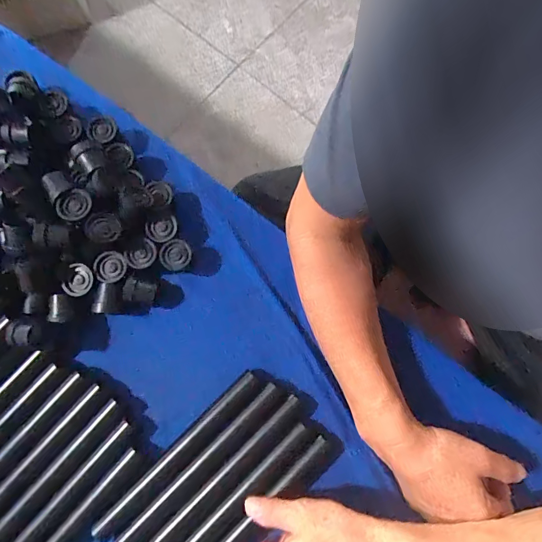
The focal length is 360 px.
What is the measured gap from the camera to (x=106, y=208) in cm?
37.0

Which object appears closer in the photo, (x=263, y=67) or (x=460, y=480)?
(x=460, y=480)

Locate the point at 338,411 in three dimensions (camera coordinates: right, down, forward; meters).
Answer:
(0.078, 0.161, 0.408)

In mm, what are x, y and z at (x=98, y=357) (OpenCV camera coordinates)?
(-191, 96, 393)

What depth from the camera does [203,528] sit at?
1.178 feet

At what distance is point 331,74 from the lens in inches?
47.55

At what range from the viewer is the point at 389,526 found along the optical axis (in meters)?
0.306

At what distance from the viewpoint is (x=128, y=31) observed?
3.354 feet

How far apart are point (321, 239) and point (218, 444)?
24.1cm

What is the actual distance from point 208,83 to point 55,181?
0.883 m

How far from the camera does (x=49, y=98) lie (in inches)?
16.03

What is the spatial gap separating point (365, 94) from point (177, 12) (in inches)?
40.72

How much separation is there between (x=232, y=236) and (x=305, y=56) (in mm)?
1073

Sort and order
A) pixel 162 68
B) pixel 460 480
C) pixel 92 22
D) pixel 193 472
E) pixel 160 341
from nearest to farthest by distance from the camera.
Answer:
pixel 460 480
pixel 193 472
pixel 160 341
pixel 92 22
pixel 162 68

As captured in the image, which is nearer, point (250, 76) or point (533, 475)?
point (533, 475)

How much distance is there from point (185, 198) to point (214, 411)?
24.2cm

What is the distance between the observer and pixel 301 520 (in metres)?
0.318

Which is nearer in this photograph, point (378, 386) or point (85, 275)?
point (378, 386)

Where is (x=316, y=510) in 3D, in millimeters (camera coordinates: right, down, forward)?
(42, 218, 323)

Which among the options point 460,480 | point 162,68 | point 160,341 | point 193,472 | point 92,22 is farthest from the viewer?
point 162,68

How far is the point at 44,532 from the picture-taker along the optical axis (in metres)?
0.359

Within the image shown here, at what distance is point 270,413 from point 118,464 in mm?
165

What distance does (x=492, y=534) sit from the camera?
0.941 ft
